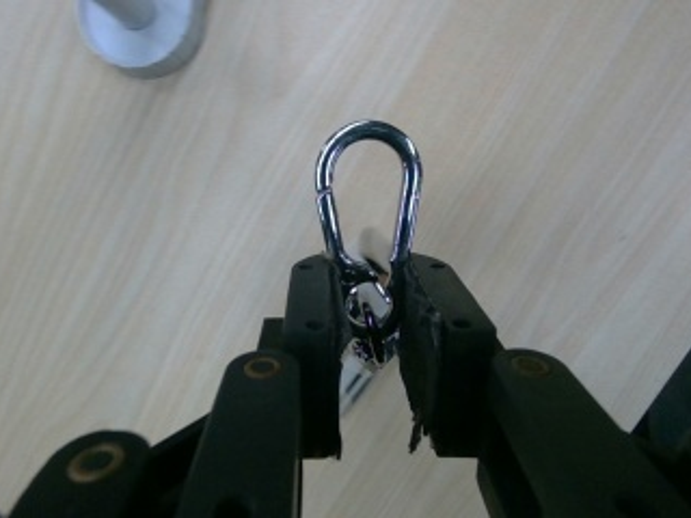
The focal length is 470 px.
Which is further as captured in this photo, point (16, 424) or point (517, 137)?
point (16, 424)

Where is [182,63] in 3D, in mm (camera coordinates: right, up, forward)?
(-83, 100, 235)

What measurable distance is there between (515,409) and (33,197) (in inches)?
10.65

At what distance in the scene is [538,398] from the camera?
0.06m

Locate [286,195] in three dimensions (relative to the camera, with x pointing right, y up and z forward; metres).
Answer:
(-0.031, 0.033, 0.239)

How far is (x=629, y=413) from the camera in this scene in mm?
239

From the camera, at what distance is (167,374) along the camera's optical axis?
0.821 feet

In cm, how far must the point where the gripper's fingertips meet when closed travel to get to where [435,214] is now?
13.2

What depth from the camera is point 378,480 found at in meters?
0.25

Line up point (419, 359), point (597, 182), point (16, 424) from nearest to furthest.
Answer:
point (419, 359) → point (597, 182) → point (16, 424)

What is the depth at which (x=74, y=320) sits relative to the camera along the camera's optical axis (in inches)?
9.85

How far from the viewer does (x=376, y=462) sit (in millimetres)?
248

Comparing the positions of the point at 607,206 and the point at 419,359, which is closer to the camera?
the point at 419,359

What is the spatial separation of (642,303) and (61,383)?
0.31m

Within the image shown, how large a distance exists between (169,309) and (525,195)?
0.19 m

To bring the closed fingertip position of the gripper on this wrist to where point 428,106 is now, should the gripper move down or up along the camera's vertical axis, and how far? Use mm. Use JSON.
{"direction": "up", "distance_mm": 83}

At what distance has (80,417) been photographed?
10.02 inches

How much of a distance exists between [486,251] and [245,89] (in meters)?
0.15

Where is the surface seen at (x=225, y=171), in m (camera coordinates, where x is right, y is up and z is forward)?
(-0.062, 0.045, 0.240)

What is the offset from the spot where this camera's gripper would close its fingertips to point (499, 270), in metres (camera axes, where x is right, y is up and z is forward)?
(0.071, 0.002, 0.123)

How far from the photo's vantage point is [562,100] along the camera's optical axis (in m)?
0.23

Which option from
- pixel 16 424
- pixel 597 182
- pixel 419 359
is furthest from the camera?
pixel 16 424

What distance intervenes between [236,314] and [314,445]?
17.5cm

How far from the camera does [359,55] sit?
23.2 centimetres

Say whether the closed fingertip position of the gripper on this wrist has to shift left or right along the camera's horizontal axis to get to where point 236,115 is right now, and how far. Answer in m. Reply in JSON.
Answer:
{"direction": "left", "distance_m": 0.062}

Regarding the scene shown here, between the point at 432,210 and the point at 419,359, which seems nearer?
the point at 419,359

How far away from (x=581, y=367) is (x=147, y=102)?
260 mm
